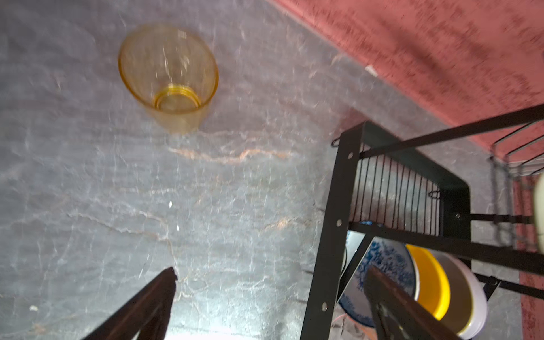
Distance from the jaw tips to the blue-white bowl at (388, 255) along the approach axis? Round it.
Approximately 13 cm.
Distance from the jaw tips to the dish rack at (391, 188) along the approach axis? Round it.
Approximately 26 cm.
Which side of the fingers is the blue-white bowl on, and how far over? Round it.
Right 17 cm.
Lateral shift needed to align the end effector with the dish rack at (391, 188)? Round it.
Right 25 cm.
